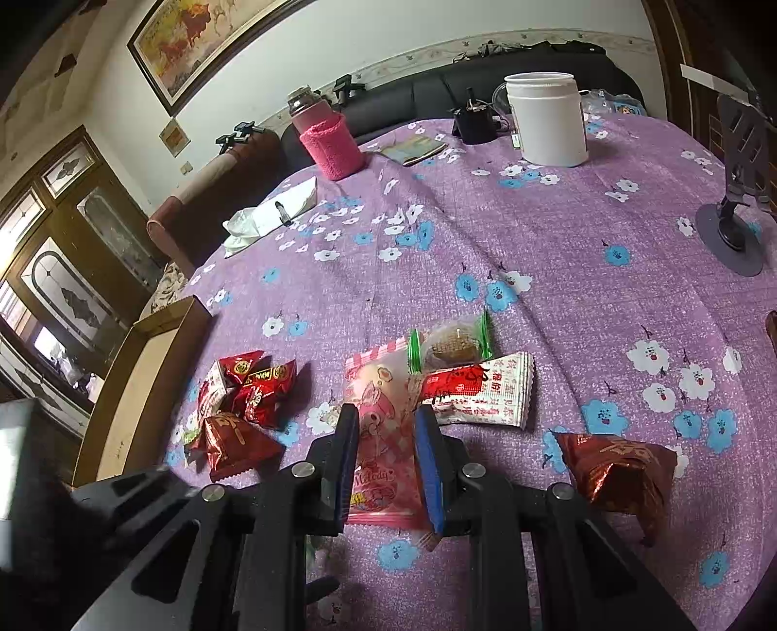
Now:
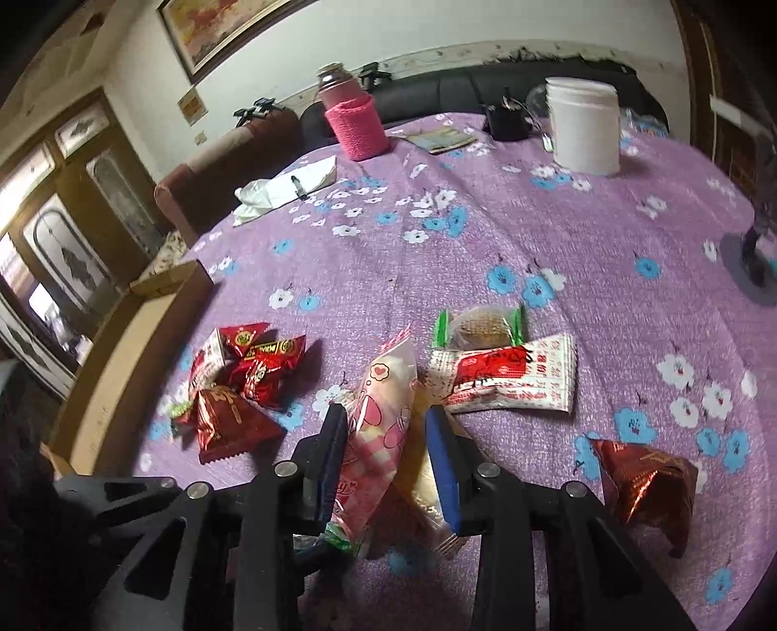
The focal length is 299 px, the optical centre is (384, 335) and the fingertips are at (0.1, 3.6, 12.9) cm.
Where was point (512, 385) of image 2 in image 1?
[467, 402]
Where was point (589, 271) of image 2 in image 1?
[555, 268]
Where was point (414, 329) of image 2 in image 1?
[390, 344]
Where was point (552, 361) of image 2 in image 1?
[507, 379]
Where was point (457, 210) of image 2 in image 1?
[425, 224]
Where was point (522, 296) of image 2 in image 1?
[486, 301]
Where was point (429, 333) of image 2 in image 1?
[404, 348]
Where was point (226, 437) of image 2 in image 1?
[232, 457]
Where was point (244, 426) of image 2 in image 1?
[247, 446]
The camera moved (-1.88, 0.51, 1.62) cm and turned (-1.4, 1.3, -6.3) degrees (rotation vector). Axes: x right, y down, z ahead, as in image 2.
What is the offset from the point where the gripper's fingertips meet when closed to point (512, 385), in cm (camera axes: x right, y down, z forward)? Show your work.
In image 1: (467, 402)
Lens distortion: too large to triangulate
Depth by eye: about 12.0 cm
Right of the camera: about 5.6 cm
Down from the camera: about 2.2 cm
Offset = (right, down, depth) - fingertips = (5.6, 2.2, 12.0) - (0.1, 3.6, 12.9) = (5.5, -1.4, -0.9) cm
If I closed now, would that point be between the fingertips? no
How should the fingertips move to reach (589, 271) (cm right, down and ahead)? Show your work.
In image 1: (555, 268)
Lens distortion: too large to triangulate
Depth by eye: about 16.0 cm
Right of the camera: about 13.6 cm
Down from the camera: about -4.2 cm
Offset = (right, down, depth) - fingertips = (13.6, -4.2, 16.0) - (0.1, 3.6, 12.9) = (13.5, -7.8, 3.1) cm
If I closed now, would that point be between the fingertips? no
